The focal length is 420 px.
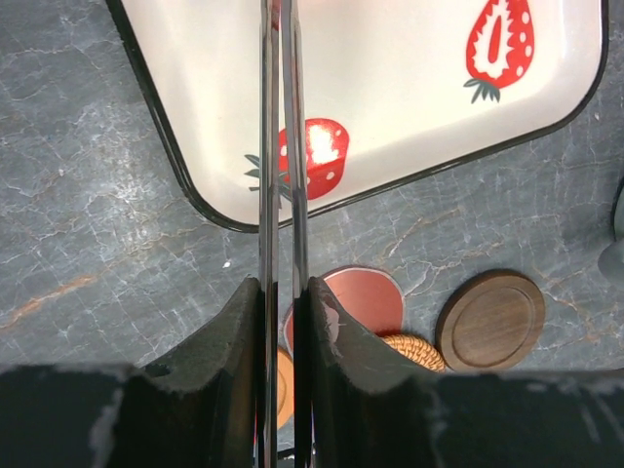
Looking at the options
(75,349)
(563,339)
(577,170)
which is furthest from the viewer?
(563,339)

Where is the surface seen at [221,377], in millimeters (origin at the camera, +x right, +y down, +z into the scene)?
(-14, 23, 66)

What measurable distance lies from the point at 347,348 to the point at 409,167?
19.7 centimetres

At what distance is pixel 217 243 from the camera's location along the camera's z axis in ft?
0.840

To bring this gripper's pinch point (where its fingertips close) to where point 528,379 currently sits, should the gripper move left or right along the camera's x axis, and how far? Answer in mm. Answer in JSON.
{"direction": "right", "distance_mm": 27}

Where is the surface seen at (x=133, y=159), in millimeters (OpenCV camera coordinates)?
(-99, -41, 228)

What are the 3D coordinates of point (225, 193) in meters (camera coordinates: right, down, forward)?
(-0.050, -0.023, 0.239)

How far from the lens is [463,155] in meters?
0.259

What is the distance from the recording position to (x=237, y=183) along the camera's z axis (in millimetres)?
243

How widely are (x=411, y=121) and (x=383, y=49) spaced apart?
4.5 centimetres

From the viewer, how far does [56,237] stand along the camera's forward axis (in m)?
0.231

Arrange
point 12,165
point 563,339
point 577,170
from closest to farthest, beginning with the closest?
1. point 12,165
2. point 577,170
3. point 563,339

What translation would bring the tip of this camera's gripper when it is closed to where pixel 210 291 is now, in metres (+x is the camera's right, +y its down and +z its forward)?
(-0.055, 0.017, 0.116)

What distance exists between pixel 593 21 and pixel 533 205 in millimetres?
117

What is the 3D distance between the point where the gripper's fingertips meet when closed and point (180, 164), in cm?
10.8

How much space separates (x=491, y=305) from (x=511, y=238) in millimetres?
52

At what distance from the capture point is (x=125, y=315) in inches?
10.06

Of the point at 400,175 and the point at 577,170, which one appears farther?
the point at 577,170

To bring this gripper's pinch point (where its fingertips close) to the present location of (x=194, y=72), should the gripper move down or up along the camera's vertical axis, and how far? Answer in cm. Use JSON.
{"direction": "up", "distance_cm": 10.4}

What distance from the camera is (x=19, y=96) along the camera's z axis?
20.5cm

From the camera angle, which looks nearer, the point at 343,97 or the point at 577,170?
the point at 343,97

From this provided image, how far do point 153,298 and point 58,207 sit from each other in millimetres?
76

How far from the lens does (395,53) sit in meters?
0.244

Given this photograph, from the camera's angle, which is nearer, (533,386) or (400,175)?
(533,386)

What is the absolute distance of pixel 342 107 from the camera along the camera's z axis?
24.6 cm

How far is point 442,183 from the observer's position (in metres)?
0.282

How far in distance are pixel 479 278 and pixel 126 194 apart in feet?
0.805
